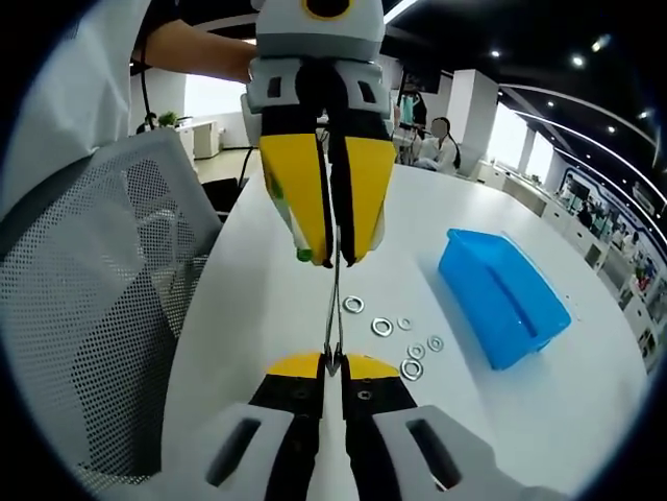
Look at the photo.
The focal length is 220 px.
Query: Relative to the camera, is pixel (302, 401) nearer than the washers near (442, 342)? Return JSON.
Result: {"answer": true}
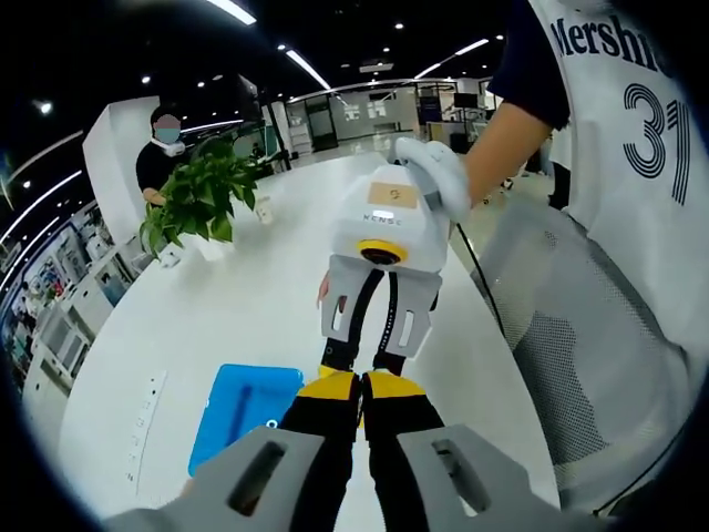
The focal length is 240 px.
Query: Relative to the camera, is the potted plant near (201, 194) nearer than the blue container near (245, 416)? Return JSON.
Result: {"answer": false}
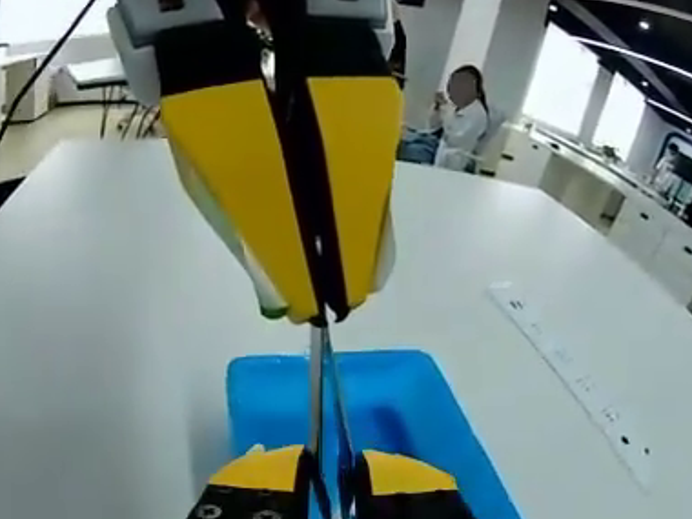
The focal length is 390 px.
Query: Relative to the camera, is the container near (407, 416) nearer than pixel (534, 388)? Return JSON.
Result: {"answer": true}
